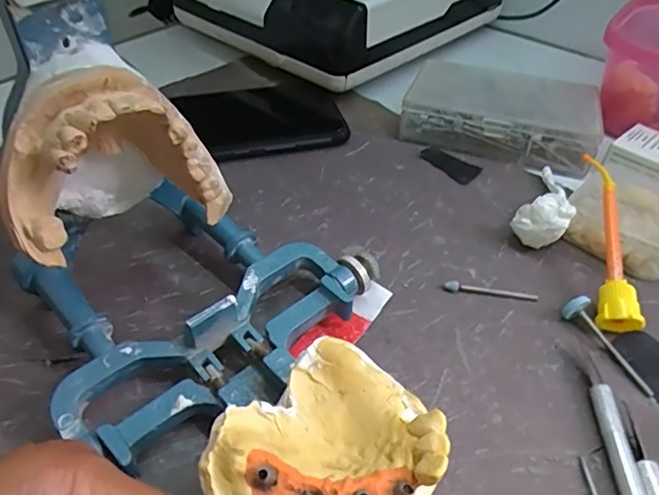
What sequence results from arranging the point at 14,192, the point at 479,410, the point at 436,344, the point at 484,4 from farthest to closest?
the point at 484,4 → the point at 436,344 → the point at 479,410 → the point at 14,192

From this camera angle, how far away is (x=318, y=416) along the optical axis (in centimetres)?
15.9

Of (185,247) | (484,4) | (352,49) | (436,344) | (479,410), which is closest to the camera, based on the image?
(479,410)

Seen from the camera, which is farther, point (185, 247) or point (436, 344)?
point (185, 247)

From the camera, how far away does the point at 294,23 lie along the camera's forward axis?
1.176ft

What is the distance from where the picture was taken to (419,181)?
1.009 feet

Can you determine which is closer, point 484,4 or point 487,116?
point 487,116

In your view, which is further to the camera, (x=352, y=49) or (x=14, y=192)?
(x=352, y=49)

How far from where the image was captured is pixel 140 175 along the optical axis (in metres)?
0.20

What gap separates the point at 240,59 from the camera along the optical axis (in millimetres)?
408

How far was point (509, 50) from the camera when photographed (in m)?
0.48

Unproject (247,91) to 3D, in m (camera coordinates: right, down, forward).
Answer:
(-0.058, -0.110, 0.373)

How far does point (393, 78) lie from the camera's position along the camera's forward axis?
0.39 metres

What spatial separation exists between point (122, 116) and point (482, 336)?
0.543ft

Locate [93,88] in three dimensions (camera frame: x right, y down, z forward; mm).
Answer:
(-72, -48, 161)

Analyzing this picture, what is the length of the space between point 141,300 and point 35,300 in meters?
0.05

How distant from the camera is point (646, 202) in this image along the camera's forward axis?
0.27 meters

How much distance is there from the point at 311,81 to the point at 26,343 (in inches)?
9.84

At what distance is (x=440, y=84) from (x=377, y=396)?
243 millimetres

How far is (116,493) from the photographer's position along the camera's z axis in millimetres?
125

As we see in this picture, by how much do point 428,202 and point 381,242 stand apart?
4.3 centimetres

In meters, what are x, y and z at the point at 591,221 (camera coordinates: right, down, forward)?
(0.134, -0.013, 0.268)

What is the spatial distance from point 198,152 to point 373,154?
0.16 m
